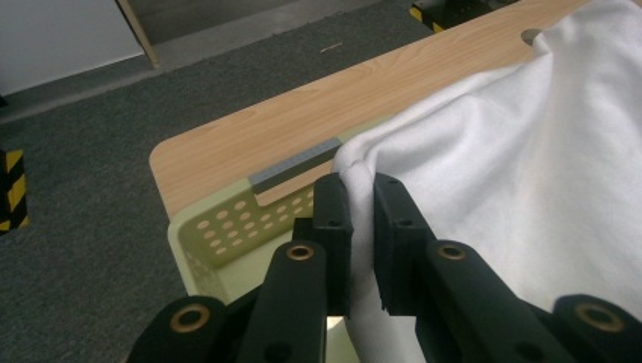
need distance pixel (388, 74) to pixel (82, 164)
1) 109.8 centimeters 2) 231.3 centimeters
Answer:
1
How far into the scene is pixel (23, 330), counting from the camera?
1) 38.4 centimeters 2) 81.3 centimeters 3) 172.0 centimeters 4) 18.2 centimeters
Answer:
2
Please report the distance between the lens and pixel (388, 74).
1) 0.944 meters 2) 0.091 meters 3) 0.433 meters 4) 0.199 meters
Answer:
3
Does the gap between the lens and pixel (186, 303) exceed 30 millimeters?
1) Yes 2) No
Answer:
1
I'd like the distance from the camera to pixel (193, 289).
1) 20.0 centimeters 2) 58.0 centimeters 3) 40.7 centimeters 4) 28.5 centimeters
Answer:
1
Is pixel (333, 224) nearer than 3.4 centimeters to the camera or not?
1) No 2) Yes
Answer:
1
